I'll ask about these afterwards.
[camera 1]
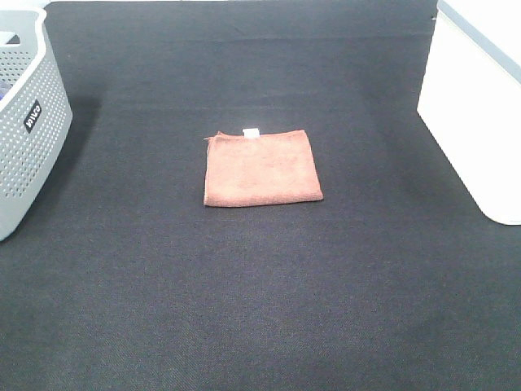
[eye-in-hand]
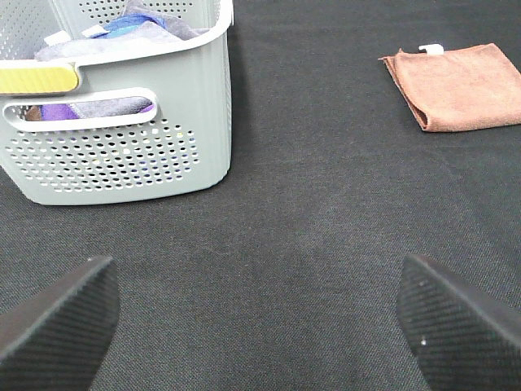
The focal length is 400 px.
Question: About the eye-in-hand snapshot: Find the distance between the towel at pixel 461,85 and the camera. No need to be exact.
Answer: 50 centimeters

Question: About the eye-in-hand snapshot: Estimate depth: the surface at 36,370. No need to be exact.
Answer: 7 centimeters

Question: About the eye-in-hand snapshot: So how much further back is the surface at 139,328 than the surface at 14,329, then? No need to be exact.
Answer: 26 centimeters

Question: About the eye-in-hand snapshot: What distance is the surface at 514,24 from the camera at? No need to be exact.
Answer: 59 centimeters

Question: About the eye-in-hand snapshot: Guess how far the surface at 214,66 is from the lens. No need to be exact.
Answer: 31 centimeters

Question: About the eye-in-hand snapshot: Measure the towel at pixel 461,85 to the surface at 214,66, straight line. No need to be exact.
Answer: 34 centimeters

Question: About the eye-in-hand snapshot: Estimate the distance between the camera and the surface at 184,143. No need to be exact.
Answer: 35 centimeters

